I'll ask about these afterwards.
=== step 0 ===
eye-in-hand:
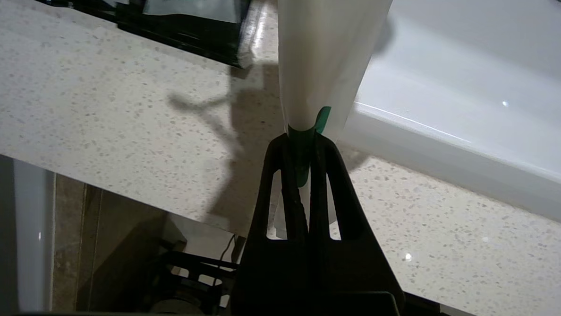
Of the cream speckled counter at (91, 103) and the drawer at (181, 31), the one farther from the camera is the cream speckled counter.
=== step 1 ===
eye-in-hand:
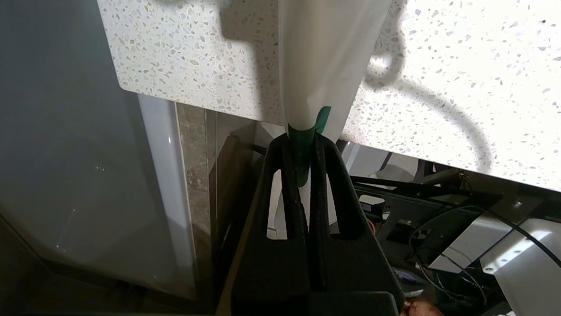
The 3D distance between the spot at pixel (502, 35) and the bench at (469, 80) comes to 3.3 cm.
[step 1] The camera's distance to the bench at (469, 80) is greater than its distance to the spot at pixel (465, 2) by 3.1 cm.
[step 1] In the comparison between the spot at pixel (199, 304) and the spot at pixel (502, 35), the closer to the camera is the spot at pixel (502, 35).
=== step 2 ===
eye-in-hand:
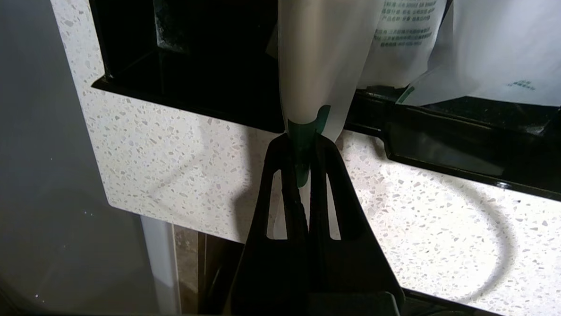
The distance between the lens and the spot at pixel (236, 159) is 21.8 cm.
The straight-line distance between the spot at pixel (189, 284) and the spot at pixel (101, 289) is 42.5 cm.
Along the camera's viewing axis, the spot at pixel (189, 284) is 87.5 cm out.
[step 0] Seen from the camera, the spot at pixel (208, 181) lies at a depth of 30.0 cm.
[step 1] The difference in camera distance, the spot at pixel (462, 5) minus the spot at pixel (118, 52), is -6.8 cm.
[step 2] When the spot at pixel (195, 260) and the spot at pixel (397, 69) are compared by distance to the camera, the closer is the spot at pixel (397, 69).
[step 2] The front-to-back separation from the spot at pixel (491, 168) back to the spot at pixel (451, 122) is 2.4 cm.
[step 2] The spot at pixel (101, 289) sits 106.1 cm from the camera.
